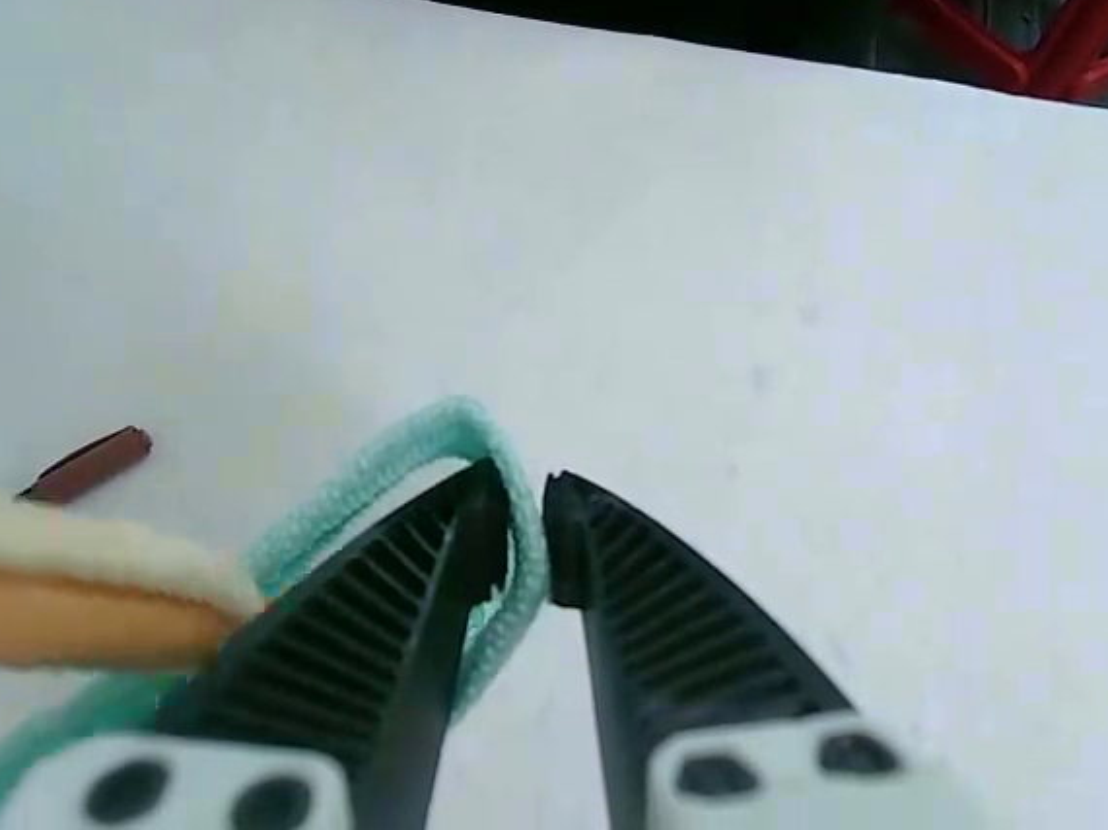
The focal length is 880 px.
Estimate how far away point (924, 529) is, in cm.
30.5
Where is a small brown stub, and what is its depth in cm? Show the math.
Pixel: (86, 465)
Edges: (32, 500), (146, 434)
Size in pixels = sqrt((146 - 32)^2 + (500 - 434)^2) = 132 px
Actual size ≈ 4.5 cm
Distance = focal length * actual size / size in pixels = 880 * 4.5 / 132 = 30.0 cm
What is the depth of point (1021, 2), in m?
1.197
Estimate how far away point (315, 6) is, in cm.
36.0
